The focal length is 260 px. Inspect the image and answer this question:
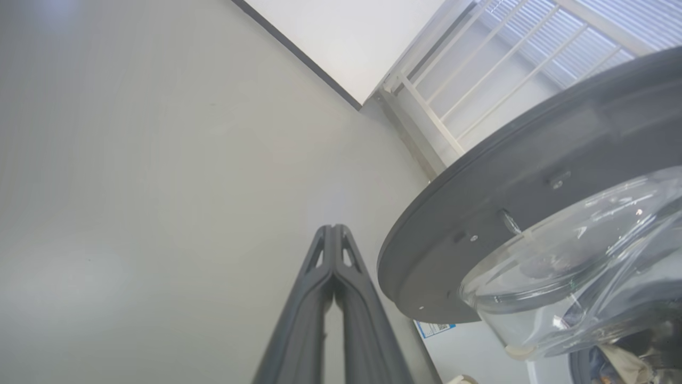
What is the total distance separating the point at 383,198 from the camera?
0.963 m

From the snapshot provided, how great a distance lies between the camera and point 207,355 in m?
0.387

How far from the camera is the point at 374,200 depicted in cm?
92.0

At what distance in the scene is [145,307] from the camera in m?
0.379
